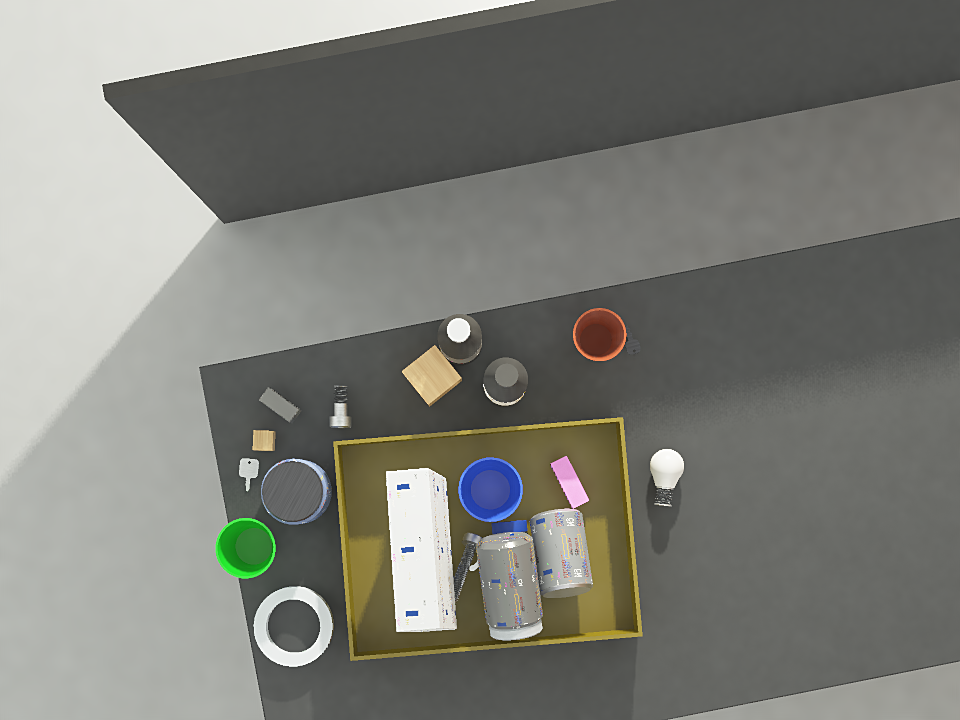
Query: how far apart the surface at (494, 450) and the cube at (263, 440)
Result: 0.33 m
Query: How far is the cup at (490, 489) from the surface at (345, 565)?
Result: 0.23 m
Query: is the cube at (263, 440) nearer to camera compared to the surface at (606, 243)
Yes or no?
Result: yes
